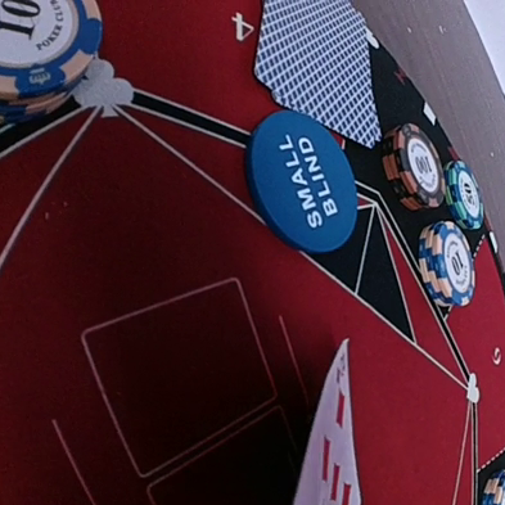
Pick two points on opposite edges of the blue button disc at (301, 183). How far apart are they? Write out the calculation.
Actual size ≈ 4.7 cm
Edge pixels: (272, 116), (331, 250)
Size in pixels = √((331 − 272)² + (250 − 116)²) = 146 px
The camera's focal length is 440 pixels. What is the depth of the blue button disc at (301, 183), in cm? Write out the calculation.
Depth = focal length × actual size / size in pixels = 440 × 4.7 / 146 = 14.2 cm
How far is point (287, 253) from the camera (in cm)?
13.0
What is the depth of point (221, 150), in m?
0.116
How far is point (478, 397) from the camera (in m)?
0.219
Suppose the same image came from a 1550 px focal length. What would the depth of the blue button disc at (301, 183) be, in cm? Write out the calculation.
Depth = focal length × actual size / size in pixels = 1550 × 4.7 / 146 = 49.9 cm
